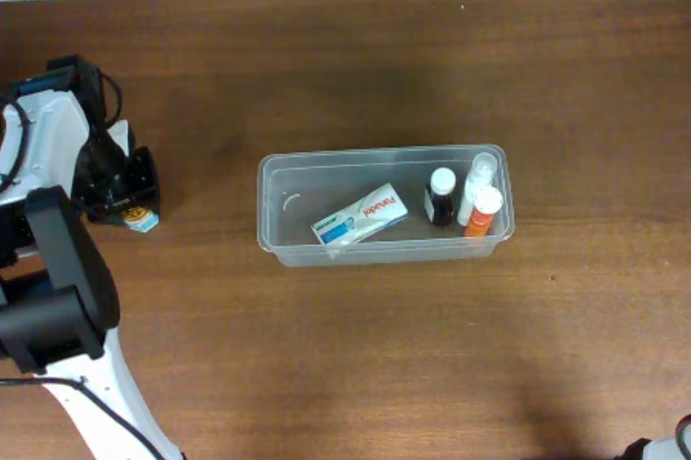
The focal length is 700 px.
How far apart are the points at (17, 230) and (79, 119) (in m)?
0.163
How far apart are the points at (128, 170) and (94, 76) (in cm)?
11.5
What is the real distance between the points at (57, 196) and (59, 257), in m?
0.047
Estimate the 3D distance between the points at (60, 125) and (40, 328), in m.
0.199
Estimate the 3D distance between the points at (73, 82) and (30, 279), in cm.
22.6
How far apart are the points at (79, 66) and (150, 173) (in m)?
0.148
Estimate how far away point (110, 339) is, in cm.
59.4
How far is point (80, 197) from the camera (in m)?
0.851
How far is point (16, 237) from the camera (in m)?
0.560
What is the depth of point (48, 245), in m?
0.532
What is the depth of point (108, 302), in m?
0.572
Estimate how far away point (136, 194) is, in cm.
84.8
